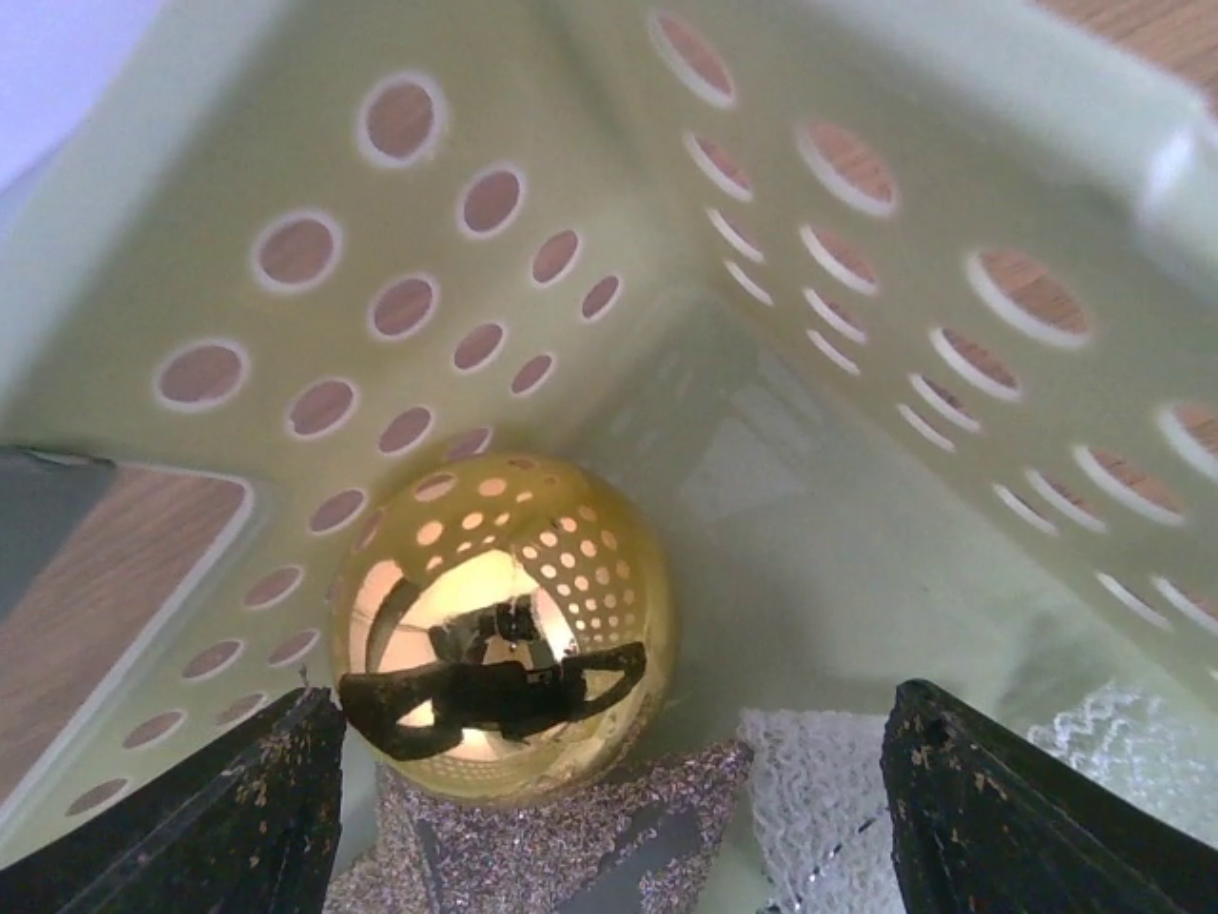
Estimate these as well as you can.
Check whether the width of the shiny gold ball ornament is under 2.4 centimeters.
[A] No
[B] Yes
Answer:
A
